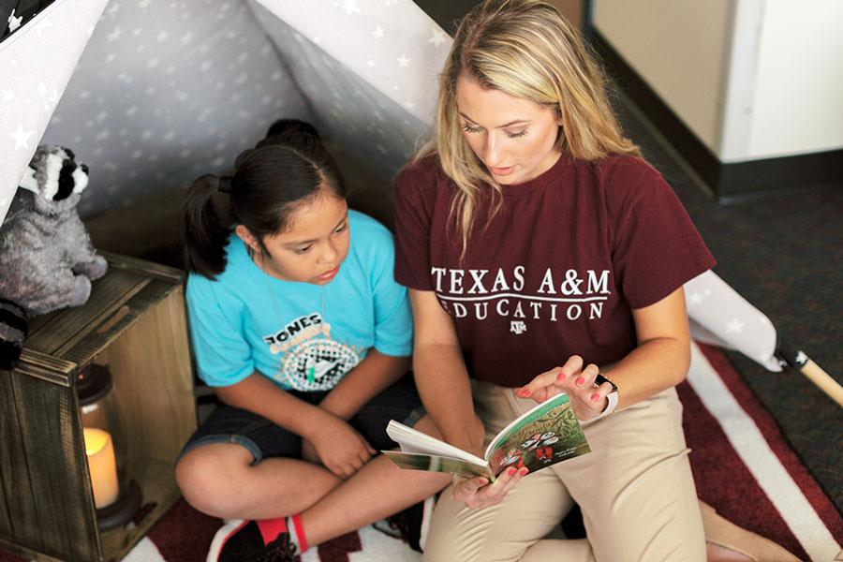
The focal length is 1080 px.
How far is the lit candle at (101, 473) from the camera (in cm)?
152.8
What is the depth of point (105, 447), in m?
1.546
